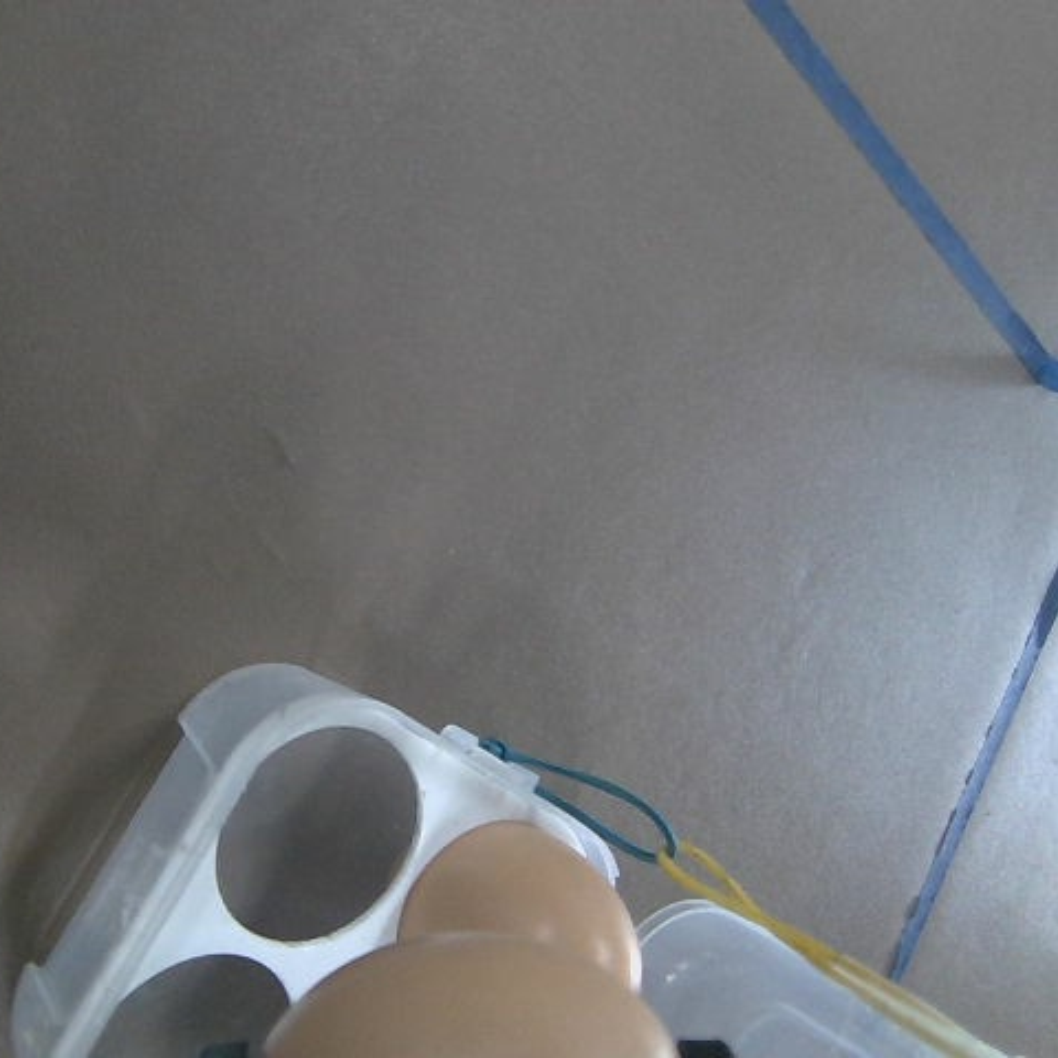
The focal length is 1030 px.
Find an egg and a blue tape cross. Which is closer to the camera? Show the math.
Egg: pixel (457, 992), depth ≈ 13.6 cm
Blue tape cross: pixel (1019, 342), depth ≈ 34.2 cm
Depths: 13.6 < 34.2
Closer: egg
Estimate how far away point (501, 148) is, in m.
0.229
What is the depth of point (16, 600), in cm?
18.8
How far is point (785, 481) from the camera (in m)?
0.291
